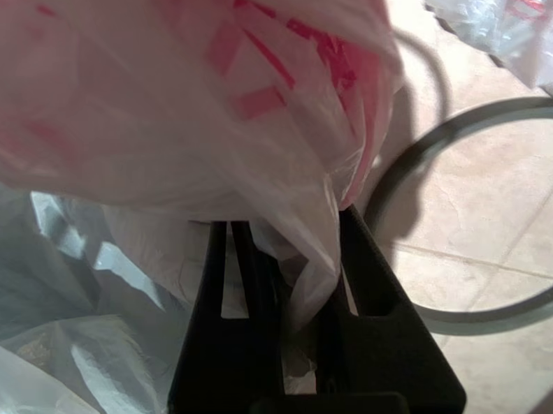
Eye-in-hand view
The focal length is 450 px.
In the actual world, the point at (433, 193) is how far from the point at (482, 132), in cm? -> 6.4
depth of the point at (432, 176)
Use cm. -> 39.7
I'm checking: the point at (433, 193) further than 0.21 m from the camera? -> Yes.
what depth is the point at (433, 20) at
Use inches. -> 12.8
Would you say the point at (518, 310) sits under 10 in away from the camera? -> No.
